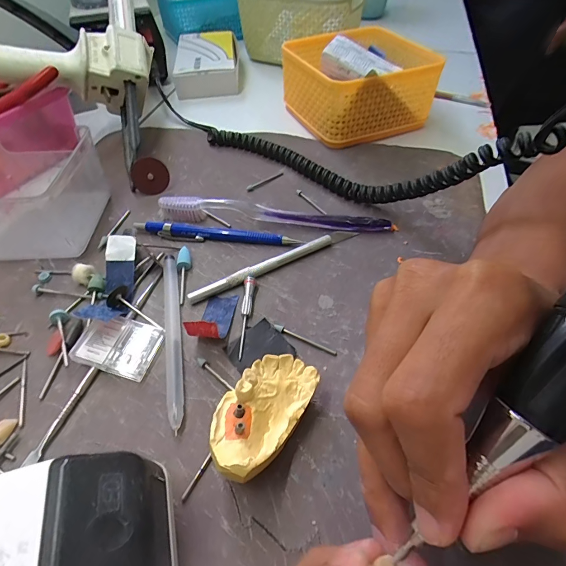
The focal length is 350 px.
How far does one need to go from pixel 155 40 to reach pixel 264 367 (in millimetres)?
463

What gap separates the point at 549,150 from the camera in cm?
19.3

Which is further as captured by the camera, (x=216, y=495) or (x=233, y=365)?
(x=233, y=365)

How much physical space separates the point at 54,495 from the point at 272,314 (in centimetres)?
14.8

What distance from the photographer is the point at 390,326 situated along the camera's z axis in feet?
0.40

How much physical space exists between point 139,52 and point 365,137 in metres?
0.24

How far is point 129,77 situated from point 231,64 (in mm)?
159

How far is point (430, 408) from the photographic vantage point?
91 millimetres

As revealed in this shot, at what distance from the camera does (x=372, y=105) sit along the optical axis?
0.34 metres

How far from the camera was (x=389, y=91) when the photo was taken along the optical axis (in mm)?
334

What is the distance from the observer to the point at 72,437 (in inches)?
7.44

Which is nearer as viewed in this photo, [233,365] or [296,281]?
[233,365]

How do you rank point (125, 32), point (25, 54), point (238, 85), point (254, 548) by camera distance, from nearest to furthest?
point (254, 548) → point (25, 54) → point (125, 32) → point (238, 85)

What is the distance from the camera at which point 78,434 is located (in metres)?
0.19

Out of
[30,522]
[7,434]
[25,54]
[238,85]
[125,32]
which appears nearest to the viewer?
[30,522]

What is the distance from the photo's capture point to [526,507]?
9.5 centimetres

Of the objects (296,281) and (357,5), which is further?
(357,5)

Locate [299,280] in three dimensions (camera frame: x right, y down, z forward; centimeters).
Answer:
(1.2, -0.1, 25.4)

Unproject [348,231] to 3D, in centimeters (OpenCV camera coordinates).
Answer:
(5.2, -4.2, 28.2)

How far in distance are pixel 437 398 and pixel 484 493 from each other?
3.6 centimetres

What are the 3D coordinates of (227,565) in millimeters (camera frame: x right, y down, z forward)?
(-24, 123, 153)

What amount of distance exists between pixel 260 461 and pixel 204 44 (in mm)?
527

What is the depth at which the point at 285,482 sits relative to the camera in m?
0.17
